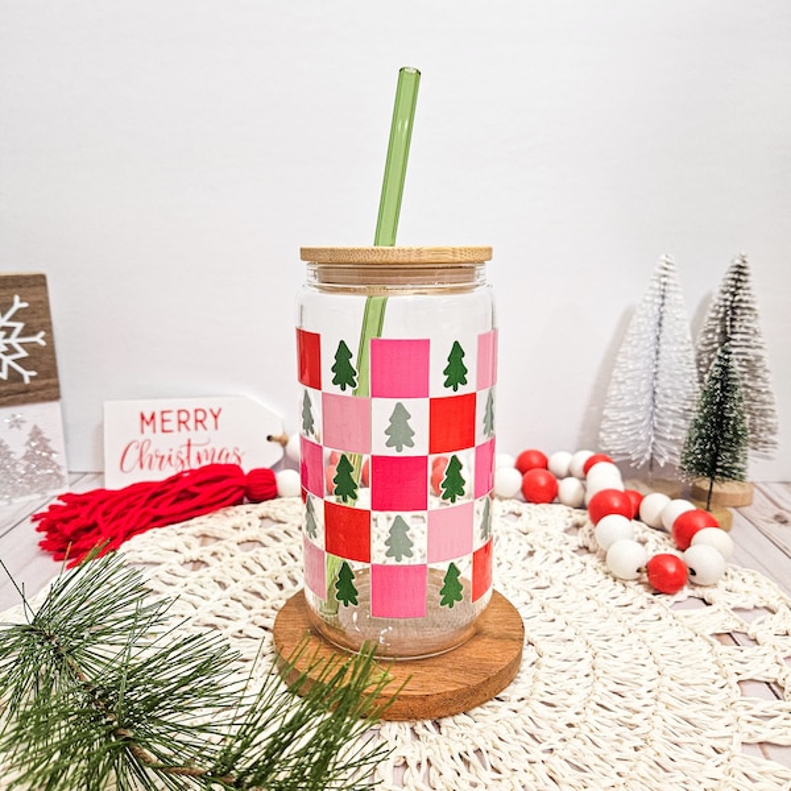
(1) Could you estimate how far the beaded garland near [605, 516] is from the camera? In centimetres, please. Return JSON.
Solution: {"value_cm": 53.4}
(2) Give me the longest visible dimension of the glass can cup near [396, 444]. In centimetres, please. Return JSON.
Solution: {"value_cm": 14.9}
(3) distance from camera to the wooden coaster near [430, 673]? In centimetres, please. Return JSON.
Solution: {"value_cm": 39.9}
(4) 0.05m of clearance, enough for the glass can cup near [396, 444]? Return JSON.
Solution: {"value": false}
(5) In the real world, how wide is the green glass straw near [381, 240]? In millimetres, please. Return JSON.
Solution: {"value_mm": 7}
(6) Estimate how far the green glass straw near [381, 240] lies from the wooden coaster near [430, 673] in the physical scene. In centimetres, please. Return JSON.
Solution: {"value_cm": 15.7}
